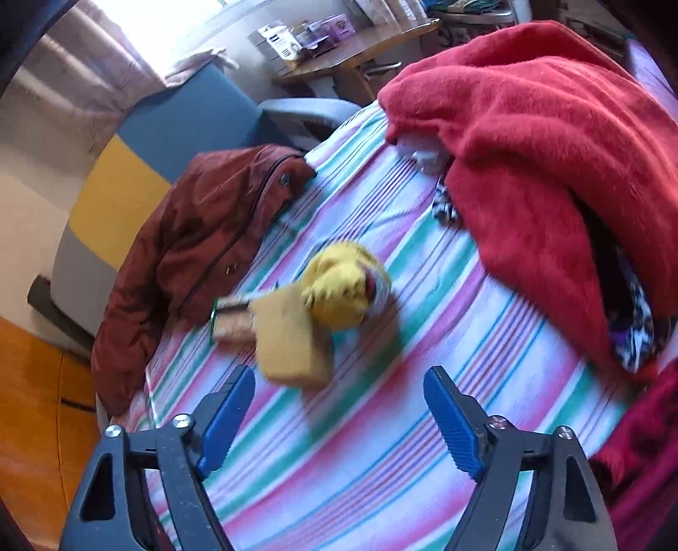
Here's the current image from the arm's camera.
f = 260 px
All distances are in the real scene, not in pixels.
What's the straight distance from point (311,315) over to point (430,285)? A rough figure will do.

approx. 9 centimeters

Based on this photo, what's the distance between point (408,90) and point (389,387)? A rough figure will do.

approx. 28 centimeters

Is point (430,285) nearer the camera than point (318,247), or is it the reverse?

point (430,285)

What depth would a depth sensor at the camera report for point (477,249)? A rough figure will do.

approx. 18 centimeters

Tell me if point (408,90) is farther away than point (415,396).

yep

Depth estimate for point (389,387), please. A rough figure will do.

approx. 18 centimeters

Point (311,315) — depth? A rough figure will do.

approx. 19 centimeters

